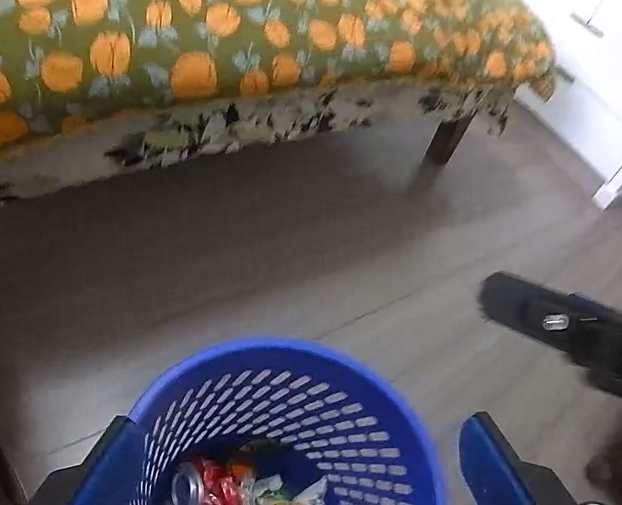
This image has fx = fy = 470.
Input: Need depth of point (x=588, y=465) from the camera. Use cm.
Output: 68.6 cm.
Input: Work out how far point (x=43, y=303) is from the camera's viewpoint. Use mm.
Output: 595 mm.
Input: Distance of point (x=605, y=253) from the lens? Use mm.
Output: 1208 mm.
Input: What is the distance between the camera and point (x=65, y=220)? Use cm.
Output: 70.3 cm.
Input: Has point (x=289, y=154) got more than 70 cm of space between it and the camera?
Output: Yes.
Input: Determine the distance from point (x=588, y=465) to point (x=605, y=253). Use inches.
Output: 29.6 in.
